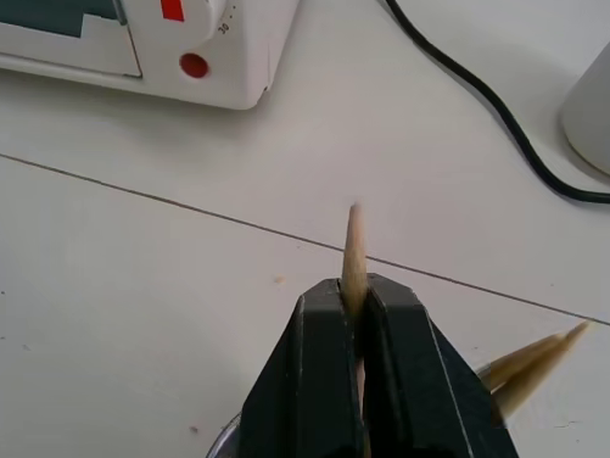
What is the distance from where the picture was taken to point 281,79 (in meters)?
0.288

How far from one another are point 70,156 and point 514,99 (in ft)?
0.826

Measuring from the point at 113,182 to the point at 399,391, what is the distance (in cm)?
22.0

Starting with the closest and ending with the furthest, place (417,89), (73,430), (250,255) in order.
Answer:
(73,430), (250,255), (417,89)

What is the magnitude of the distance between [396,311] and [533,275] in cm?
17.2

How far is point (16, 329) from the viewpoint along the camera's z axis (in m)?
0.204

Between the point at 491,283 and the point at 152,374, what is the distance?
5.97 inches

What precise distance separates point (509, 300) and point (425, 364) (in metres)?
0.162

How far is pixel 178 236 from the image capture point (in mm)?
232

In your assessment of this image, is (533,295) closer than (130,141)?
Yes

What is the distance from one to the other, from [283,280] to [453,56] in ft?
0.621

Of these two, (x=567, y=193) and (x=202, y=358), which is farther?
(x=567, y=193)

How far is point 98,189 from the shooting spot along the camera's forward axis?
24.5cm

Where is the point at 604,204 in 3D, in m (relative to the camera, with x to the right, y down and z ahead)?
(0.158, -0.013, 0.247)

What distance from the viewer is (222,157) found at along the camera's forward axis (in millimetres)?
257

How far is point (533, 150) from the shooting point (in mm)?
266

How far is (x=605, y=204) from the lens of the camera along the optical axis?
247mm

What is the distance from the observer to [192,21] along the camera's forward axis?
193 millimetres

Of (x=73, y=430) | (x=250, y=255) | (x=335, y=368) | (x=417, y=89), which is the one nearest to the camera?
(x=335, y=368)

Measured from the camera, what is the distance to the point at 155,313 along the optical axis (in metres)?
0.209

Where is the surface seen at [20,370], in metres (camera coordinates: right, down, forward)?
(-0.114, 0.057, 0.194)

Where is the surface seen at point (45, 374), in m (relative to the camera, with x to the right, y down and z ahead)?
(-0.104, 0.058, 0.193)

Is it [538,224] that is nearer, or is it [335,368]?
[335,368]
